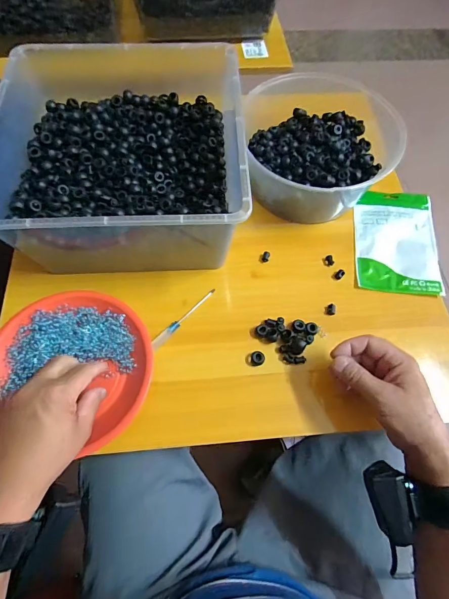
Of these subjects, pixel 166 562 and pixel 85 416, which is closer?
pixel 85 416

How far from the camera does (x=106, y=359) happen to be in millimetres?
422

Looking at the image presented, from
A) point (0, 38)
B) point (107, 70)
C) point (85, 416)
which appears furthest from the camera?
point (0, 38)

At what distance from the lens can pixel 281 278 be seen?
482 mm

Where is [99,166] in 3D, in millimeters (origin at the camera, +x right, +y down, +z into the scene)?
(-172, -184, 473)

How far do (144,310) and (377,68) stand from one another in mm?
1629

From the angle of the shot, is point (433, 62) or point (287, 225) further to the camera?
point (433, 62)

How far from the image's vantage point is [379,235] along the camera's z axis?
0.507 metres

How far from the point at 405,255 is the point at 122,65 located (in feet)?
1.605

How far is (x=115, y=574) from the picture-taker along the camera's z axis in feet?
1.212

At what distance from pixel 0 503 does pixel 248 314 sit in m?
0.317

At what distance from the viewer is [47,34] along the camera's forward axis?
62.4 cm

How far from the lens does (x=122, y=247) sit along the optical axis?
417 millimetres

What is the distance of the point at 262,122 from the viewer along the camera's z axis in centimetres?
54.2

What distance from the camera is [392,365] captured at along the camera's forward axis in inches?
14.12

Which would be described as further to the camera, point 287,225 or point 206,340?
point 287,225

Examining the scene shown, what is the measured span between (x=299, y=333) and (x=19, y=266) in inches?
15.19

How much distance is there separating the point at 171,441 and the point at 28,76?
507 millimetres

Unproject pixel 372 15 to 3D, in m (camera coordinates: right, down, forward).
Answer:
(0.917, -1.754, 2.120)

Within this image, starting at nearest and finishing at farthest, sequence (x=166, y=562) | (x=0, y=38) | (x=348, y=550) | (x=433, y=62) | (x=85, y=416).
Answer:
(x=85, y=416) → (x=166, y=562) → (x=348, y=550) → (x=0, y=38) → (x=433, y=62)

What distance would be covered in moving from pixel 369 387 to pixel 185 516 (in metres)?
0.276

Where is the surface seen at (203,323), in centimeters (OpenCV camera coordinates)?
(-2.8, 3.1, 45.0)

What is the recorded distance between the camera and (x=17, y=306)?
0.455 meters
